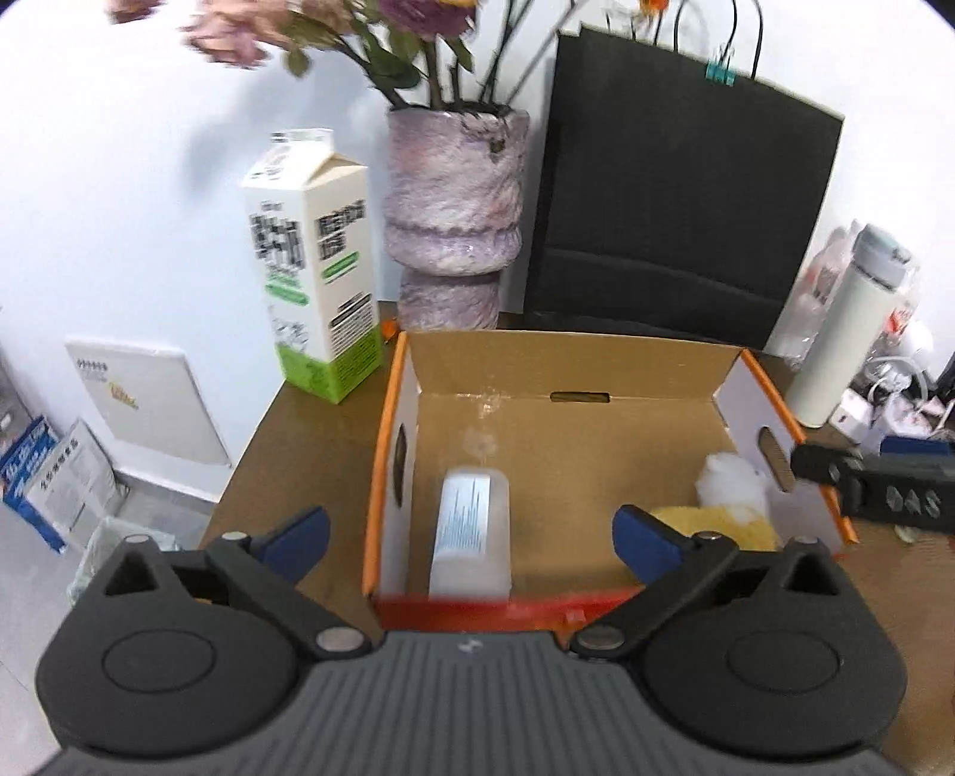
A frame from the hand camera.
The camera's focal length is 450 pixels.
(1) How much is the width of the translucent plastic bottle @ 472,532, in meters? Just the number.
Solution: 0.041
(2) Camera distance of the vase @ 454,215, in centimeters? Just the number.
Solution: 34.0
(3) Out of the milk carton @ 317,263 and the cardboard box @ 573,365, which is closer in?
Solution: milk carton
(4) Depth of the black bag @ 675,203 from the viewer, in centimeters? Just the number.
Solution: 32.1
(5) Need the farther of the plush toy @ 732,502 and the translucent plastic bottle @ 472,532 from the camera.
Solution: plush toy
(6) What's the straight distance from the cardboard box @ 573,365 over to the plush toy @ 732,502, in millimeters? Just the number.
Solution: 181
